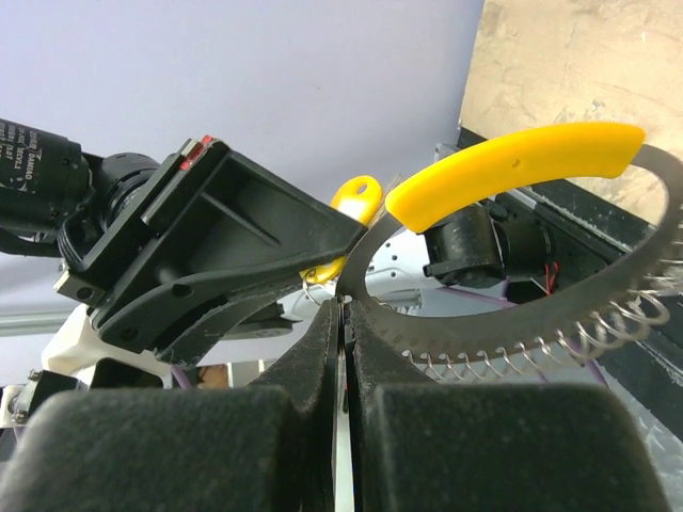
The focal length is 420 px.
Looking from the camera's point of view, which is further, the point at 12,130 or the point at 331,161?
the point at 331,161

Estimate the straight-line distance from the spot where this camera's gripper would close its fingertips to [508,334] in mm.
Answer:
68

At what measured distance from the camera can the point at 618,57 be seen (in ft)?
1.276

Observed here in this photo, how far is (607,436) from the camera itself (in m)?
0.032

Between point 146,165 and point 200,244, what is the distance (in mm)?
102

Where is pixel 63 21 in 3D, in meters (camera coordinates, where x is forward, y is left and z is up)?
(0.504, 0.347, 0.292)

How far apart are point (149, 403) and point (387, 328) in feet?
0.426

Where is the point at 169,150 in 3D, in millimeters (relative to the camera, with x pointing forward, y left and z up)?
(613, 264, 163)

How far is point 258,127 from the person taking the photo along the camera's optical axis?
24.69 inches

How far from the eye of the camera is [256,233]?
175 millimetres

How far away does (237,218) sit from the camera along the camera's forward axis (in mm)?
181

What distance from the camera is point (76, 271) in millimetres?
183

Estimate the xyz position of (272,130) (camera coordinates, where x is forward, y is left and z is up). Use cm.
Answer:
(63.4, 11.5, 19.9)

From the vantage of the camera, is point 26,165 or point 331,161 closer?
point 26,165

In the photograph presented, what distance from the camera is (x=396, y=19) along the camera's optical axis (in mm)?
596

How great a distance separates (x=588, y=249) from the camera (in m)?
0.428

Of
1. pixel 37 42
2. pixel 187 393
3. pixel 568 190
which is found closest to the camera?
pixel 187 393

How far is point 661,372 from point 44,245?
0.482 m

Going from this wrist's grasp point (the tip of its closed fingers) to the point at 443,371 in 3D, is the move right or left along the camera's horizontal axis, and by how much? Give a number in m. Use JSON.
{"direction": "right", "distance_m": 0.038}

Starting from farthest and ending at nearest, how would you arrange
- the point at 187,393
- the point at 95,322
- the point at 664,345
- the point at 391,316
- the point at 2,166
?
1. the point at 664,345
2. the point at 2,166
3. the point at 95,322
4. the point at 391,316
5. the point at 187,393

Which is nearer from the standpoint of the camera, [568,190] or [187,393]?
[187,393]

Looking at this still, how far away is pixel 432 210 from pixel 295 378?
0.076 m

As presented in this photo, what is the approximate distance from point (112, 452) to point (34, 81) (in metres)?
0.670

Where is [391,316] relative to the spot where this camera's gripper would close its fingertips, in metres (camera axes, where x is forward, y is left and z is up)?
(0.011, -0.017, -0.005)

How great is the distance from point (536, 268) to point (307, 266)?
0.384m

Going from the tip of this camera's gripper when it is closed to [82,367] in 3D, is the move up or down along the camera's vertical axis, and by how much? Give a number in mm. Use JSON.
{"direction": "down", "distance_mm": 36}

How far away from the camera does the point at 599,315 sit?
0.155 m
